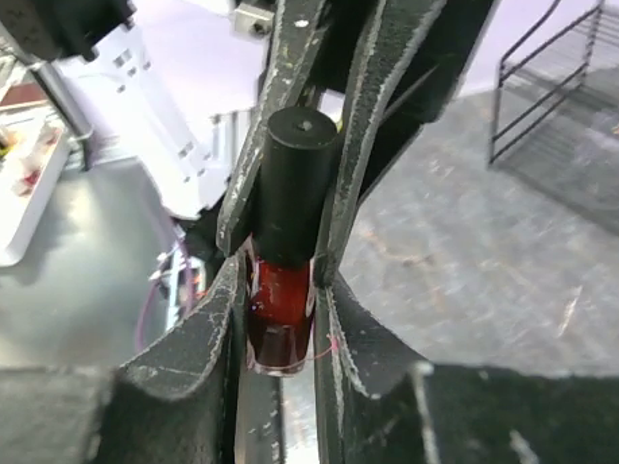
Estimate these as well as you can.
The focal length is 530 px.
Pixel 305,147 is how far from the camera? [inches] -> I'd estimate 3.9 inches.
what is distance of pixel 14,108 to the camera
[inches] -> Approximately 38.7 inches.
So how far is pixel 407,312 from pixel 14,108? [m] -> 0.848 meters
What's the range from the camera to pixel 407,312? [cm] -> Depth: 59.9 centimeters.
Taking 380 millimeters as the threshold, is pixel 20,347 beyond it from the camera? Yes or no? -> yes
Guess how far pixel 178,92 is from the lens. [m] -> Looks like 0.824 meters.
